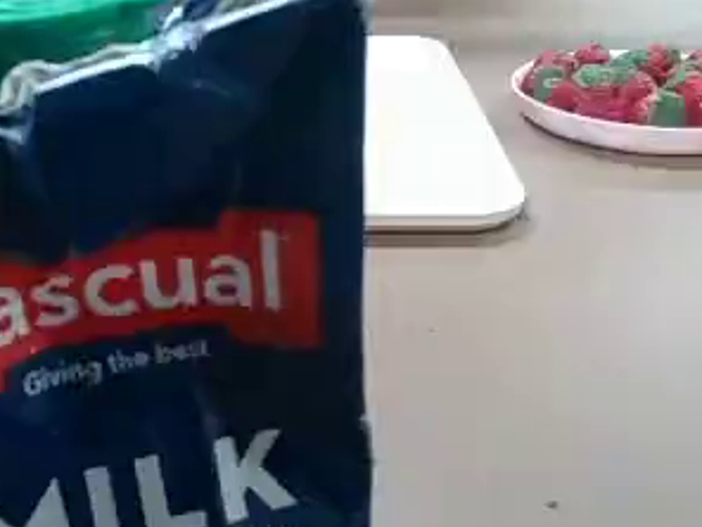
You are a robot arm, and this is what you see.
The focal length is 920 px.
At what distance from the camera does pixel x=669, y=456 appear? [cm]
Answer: Approx. 34.7 cm
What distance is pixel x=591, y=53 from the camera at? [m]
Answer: Approx. 0.711 m
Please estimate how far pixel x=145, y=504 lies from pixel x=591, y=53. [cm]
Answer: Approx. 65.5 cm
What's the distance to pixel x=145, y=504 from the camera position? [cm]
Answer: Approx. 11.4 cm
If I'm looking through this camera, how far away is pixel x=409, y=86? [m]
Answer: Approx. 0.709 m
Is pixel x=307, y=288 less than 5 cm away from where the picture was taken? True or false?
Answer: False
